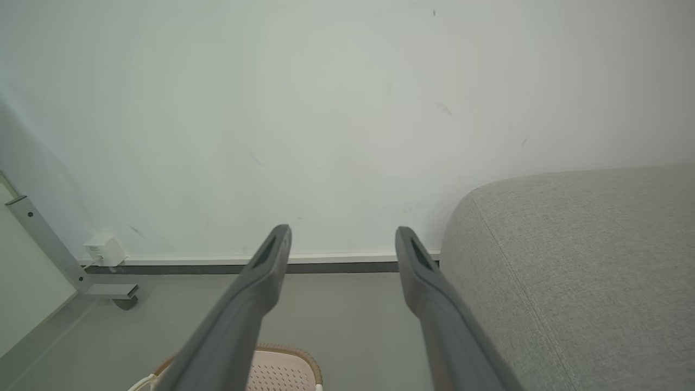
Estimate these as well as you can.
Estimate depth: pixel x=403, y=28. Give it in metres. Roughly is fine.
It's about 0.45 metres away.
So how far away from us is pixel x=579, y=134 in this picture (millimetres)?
Somewhere near 498 millimetres.
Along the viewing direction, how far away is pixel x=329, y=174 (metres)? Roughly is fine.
Estimated at 0.62 metres.
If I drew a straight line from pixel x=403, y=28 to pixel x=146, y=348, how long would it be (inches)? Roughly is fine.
My estimate is 36 inches.
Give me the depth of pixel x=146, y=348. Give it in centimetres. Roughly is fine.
65 centimetres or so.
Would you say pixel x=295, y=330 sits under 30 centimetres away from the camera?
No.
